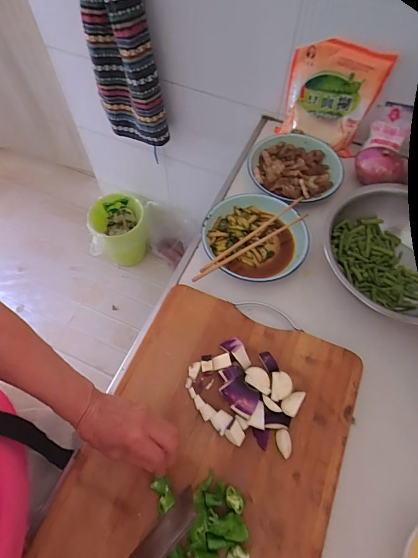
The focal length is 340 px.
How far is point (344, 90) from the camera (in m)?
0.654
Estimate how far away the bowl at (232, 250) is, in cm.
64.1
